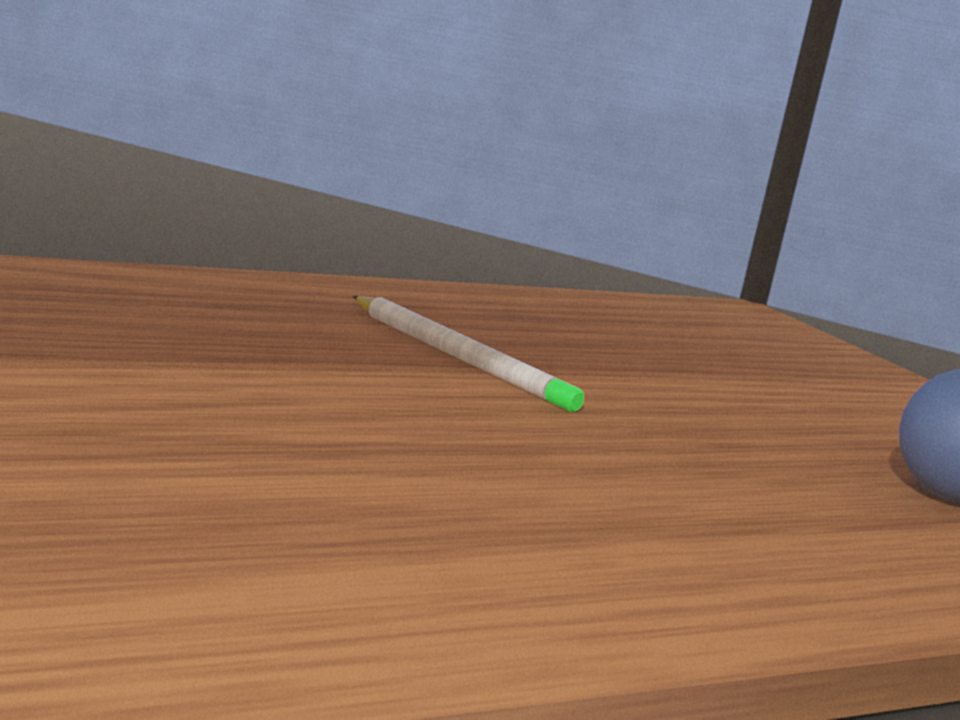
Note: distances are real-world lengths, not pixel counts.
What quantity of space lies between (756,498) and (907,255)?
8.030 feet

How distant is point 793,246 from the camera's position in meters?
2.713

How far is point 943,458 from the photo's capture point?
39.6cm

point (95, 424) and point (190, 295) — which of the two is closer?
point (95, 424)

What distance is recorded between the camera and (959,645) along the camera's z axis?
313mm

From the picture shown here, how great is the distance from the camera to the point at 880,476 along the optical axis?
16.69 inches

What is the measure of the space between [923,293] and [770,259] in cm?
220.2

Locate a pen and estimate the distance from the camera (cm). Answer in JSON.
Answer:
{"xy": [475, 353], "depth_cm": 45.2}

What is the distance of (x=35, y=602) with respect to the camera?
0.254 metres

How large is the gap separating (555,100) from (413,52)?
0.286 meters

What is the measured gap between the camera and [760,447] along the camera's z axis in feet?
1.410

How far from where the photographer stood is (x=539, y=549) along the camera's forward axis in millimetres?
321

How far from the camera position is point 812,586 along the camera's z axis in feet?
1.083

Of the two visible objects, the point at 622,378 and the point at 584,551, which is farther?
the point at 622,378

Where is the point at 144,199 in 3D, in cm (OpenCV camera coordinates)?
(-16.4, -7.9, 68.5)

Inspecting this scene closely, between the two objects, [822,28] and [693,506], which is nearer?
[693,506]

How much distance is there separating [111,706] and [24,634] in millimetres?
27

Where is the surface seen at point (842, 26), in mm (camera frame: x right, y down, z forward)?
(674, -620, 2601)
